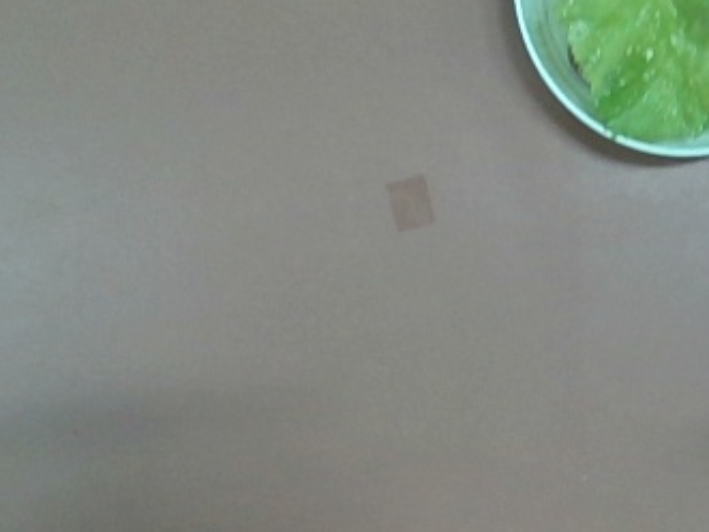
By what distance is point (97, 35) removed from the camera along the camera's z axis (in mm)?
523

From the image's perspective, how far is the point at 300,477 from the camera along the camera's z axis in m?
0.52

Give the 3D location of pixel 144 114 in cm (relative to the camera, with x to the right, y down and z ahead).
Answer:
(-12.5, -8.9, 52.1)

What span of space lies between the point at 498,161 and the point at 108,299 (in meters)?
0.25

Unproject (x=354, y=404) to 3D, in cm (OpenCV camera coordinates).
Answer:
(0.0, 8.6, 51.3)

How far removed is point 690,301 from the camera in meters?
0.50

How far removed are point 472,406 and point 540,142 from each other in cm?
16.5

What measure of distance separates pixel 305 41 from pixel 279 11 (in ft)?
0.07

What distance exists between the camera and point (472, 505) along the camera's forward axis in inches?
20.00

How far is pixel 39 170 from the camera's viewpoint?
20.70 inches

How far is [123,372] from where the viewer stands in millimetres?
523

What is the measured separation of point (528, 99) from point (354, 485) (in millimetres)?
259

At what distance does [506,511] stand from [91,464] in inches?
10.41

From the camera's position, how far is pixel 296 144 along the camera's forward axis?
1.688ft

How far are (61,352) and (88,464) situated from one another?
7.2 centimetres

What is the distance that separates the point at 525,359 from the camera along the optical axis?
505 mm

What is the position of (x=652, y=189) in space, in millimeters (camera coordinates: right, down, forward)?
(181, -46, 499)

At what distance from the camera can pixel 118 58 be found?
52.2 centimetres
